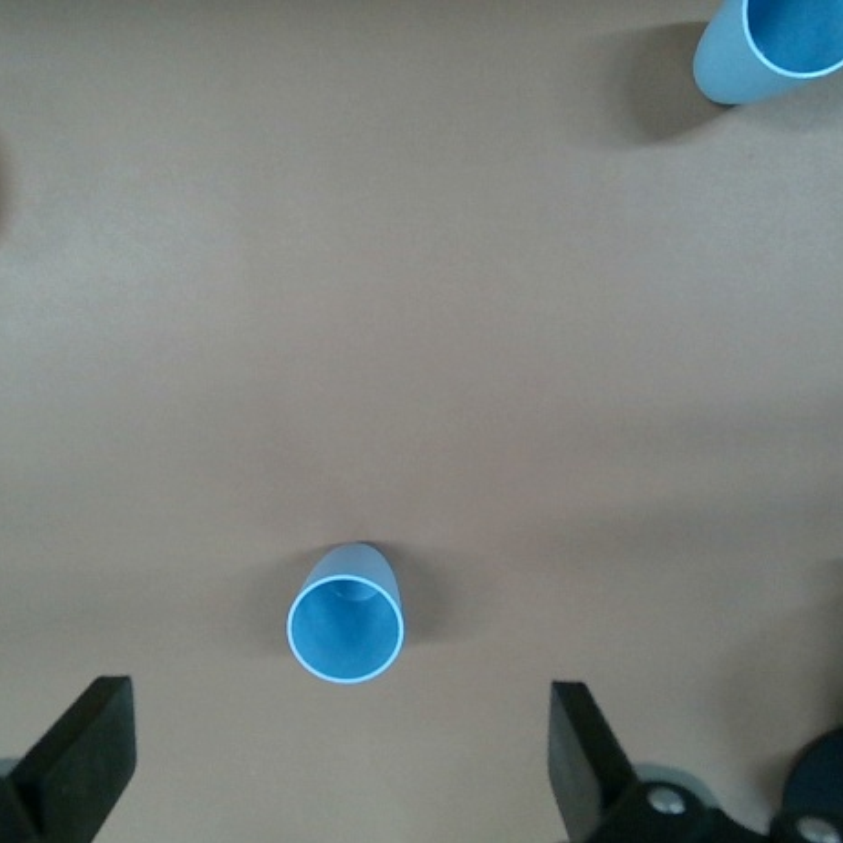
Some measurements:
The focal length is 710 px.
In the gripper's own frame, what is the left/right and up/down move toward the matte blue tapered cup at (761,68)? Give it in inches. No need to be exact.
right: 9 in, up: 10 in
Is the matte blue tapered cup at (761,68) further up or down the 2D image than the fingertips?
up
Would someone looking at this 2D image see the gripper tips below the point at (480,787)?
no
